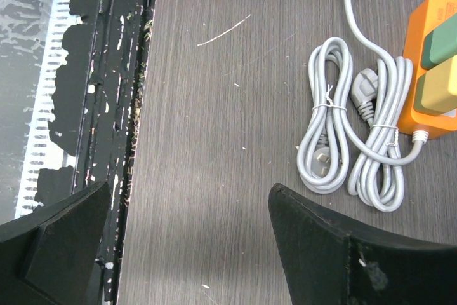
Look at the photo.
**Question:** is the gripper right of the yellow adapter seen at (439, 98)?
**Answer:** no

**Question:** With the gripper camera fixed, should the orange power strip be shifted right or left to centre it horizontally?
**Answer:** left

